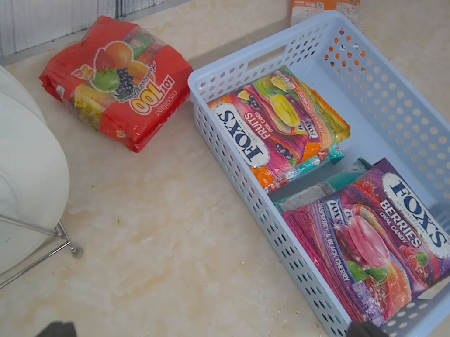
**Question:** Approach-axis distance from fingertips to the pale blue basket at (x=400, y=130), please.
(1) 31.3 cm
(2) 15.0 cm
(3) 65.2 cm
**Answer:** 1

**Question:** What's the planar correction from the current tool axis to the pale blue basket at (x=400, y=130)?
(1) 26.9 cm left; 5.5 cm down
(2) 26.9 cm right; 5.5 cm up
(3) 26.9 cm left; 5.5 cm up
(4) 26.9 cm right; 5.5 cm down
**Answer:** 4

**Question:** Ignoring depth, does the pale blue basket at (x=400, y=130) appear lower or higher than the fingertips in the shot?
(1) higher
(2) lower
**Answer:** 1

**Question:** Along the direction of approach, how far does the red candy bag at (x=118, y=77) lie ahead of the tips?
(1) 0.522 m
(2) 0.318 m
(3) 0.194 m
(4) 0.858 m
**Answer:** 2

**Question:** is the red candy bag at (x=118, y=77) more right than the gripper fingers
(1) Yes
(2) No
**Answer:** 2

